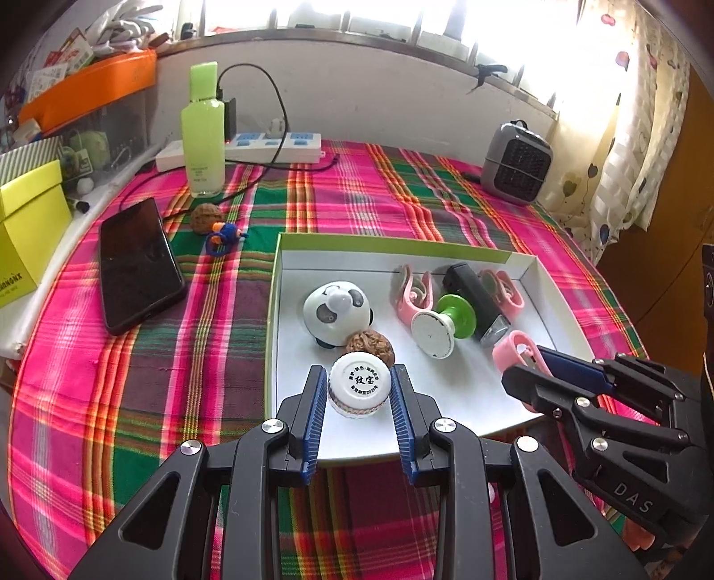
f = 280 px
Q1. What is the distance between the camera and the small blue toy at <223, 233>? Tell me briefly.
A1. Roughly 200 mm.

Q2. does the black lamp at <475, 299> exceed 90 mm in distance from the camera
Reply YES or NO.
A2. YES

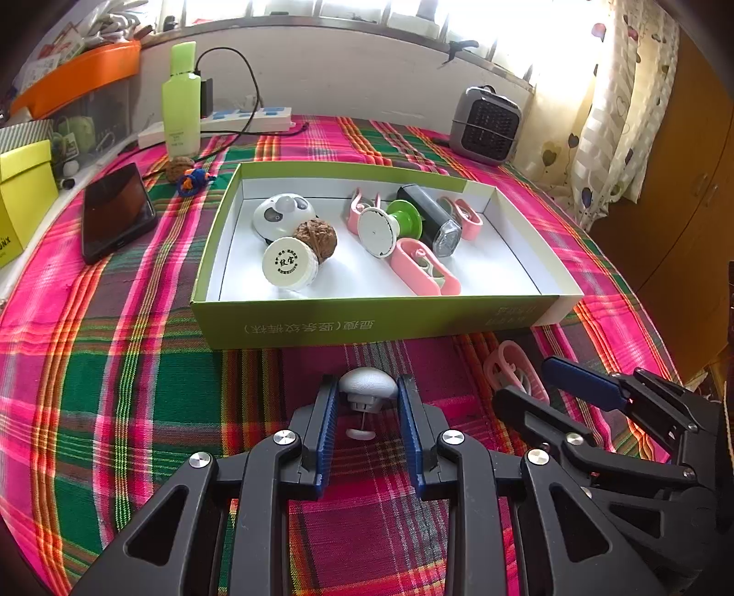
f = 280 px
Q3. What is the distance between the camera and the point at <389, 107>? Tell me briefly.
A3. Roughly 504 mm.

Q4. does the small white mushroom-shaped knob at <368, 387> exceed 200 mm in distance from the camera
Reply YES or NO.
A4. NO

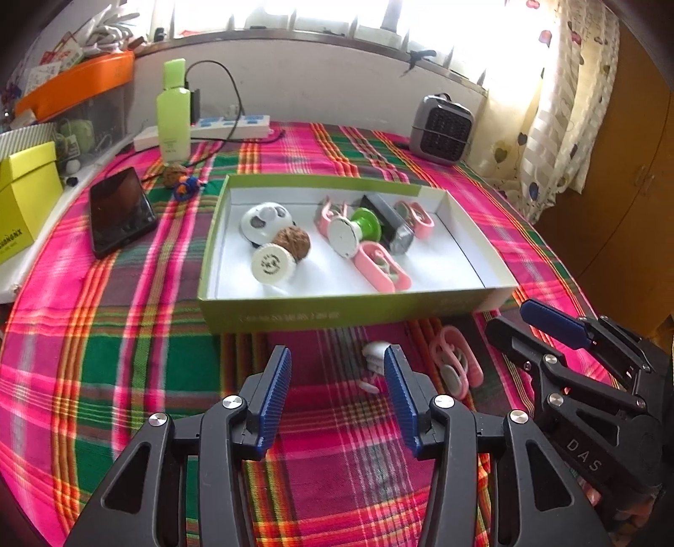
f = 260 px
Q5. What is the distance between the camera and the green box at <337, 314>? Tell me briefly.
A5. Roughly 154 mm.

Q6. does the desk at <127, 337> exceed 300 mm in distance from the camera
Reply YES or NO.
A6. NO

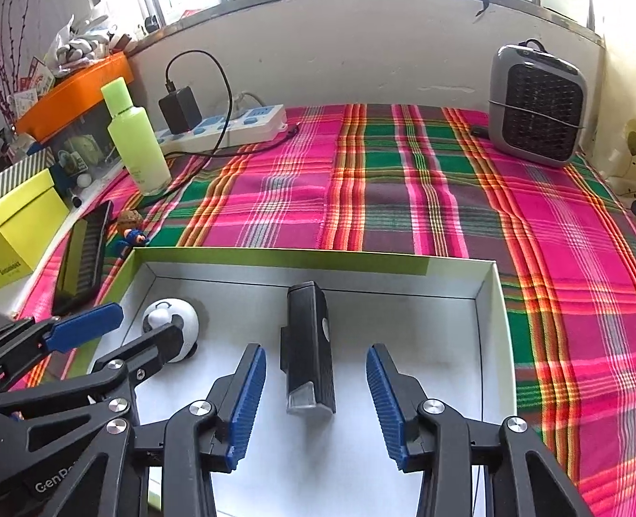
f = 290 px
Q7. What is the distance between the camera and the black flashlight at <309, 352>? Tell me briefly.
A7. Roughly 126 mm.

Q8. does the point at <187, 421> exceed 140 mm in distance from the camera
Reply YES or NO.
A8. NO

